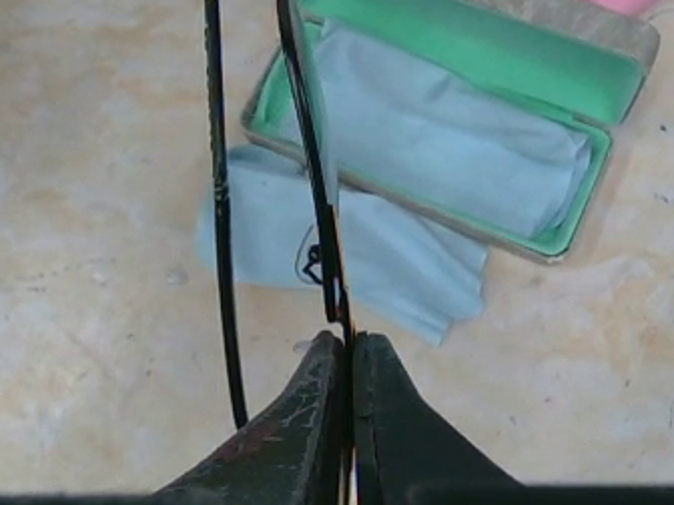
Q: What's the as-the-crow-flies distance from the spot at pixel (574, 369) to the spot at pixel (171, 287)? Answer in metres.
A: 0.185 metres
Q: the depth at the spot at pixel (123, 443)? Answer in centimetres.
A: 35.3 centimetres
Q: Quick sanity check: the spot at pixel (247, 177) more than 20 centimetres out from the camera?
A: Yes
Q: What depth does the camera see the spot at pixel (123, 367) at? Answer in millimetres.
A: 362 millimetres
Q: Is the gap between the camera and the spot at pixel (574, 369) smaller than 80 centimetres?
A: Yes
